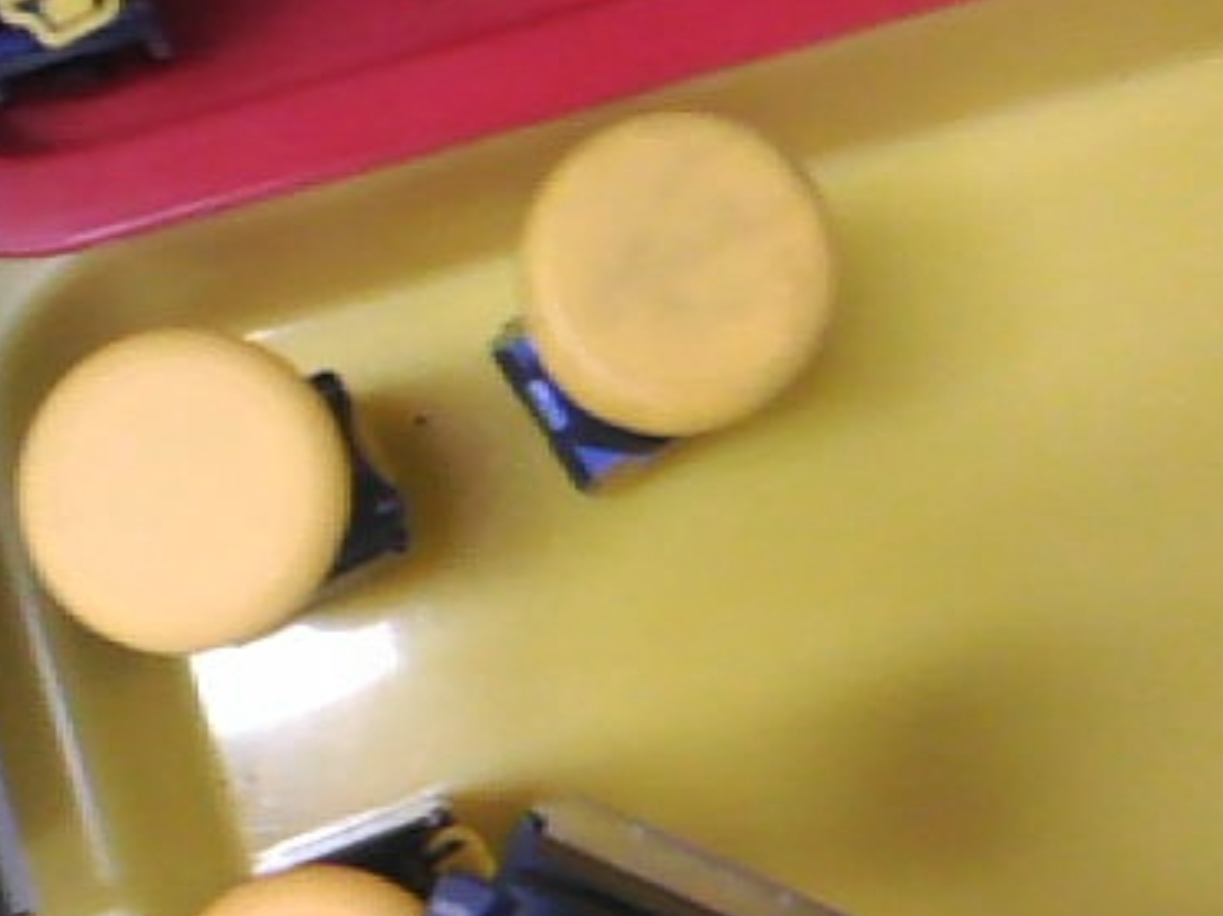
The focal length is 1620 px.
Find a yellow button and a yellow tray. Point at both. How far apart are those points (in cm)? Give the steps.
Yellow button: pixel (672, 246), depth ≈ 19.6 cm
Yellow tray: pixel (1135, 633), depth ≈ 26.8 cm
Gap across the image ≈ 9.3 cm
Depth gap = 26.8 − 19.6 = 7.2 cm
Total distance = √(gap across the image² + depth gap²) = √(9.3² + 7.2²) = 11.8 cm
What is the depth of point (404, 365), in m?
0.267
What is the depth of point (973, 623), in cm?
26.8
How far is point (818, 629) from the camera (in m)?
0.267
